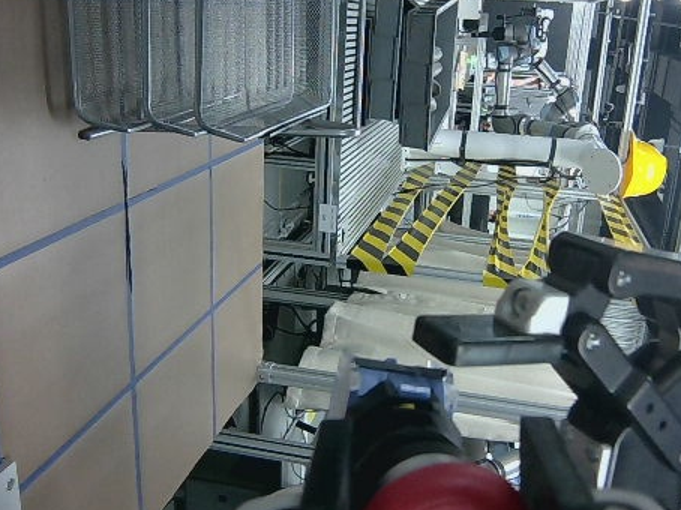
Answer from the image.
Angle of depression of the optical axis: 13 deg
